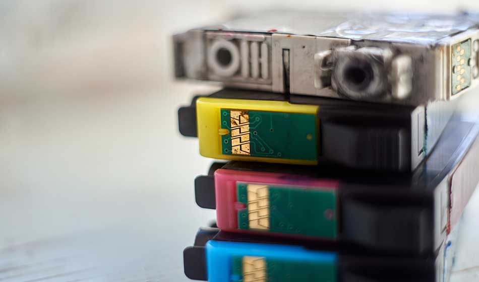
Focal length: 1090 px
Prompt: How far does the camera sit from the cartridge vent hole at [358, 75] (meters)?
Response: 0.172

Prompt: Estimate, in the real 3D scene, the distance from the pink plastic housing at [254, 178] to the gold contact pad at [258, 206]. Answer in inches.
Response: 0.2

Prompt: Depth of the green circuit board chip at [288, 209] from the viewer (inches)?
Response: 6.7

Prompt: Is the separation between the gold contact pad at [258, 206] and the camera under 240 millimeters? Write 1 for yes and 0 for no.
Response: 1

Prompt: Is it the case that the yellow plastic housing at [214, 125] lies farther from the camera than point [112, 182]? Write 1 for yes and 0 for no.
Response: 0

